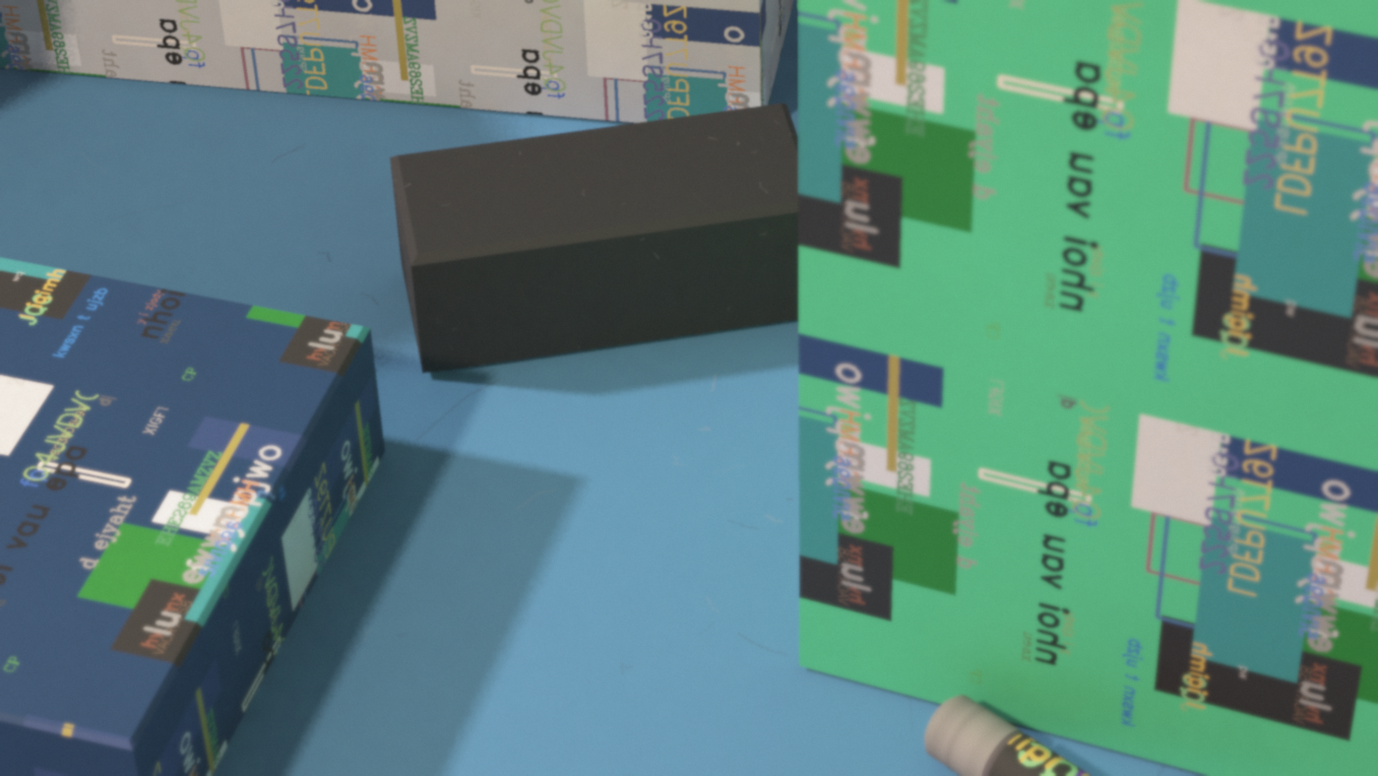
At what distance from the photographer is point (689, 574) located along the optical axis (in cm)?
49.5

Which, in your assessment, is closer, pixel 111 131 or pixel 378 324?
pixel 378 324

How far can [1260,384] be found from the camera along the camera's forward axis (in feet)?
1.355

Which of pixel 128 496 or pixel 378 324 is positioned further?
pixel 378 324

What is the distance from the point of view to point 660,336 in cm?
53.2

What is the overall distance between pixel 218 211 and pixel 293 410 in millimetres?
87

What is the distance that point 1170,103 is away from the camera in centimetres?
39.0

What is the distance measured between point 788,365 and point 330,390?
0.080 metres

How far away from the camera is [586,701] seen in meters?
0.477

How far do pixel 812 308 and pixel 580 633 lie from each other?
3.08 inches

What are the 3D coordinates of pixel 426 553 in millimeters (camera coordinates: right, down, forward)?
(-39, 25, 500)

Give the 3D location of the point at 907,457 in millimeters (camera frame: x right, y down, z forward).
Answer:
(29, 9, 444)

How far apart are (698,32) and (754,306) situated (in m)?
0.055

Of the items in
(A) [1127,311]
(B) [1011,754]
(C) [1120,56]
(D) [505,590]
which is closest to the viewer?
(C) [1120,56]

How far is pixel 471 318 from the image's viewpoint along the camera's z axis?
1.713 feet

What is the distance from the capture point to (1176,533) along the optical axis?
1.427ft

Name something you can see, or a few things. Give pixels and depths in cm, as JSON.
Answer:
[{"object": "block", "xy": [599, 236], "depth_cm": 51.6}]

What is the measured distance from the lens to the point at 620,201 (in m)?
0.521
